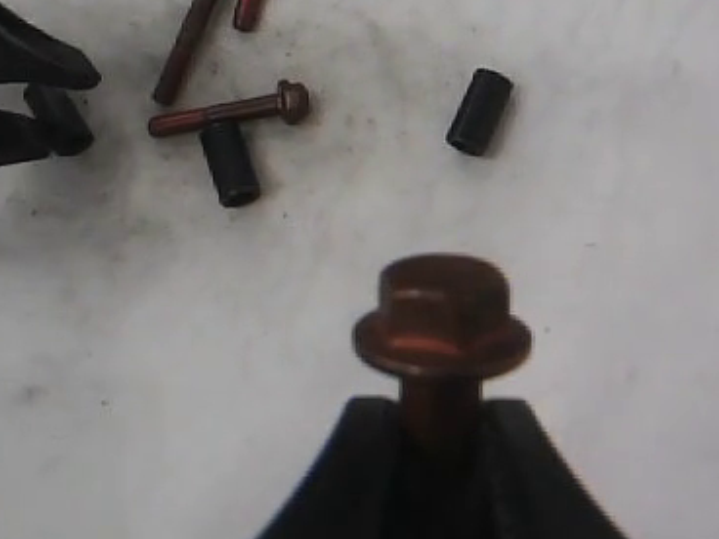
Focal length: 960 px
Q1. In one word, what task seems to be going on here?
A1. Grasping

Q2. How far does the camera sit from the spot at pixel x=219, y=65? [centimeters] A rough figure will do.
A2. 44

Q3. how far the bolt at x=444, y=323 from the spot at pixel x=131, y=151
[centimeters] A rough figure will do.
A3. 36

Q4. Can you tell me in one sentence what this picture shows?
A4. A dark gripper holds a reddish-brown flanged bolt above a pale surface where more bolts and short black cylinders lie, with another dark gripper-like object at the upper left.

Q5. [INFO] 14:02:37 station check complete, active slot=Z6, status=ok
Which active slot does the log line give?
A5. Slot Z6

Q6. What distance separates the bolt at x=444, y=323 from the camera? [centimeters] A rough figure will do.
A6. 10

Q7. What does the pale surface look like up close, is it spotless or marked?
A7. It is marked with small dark specks and greyish smudges.

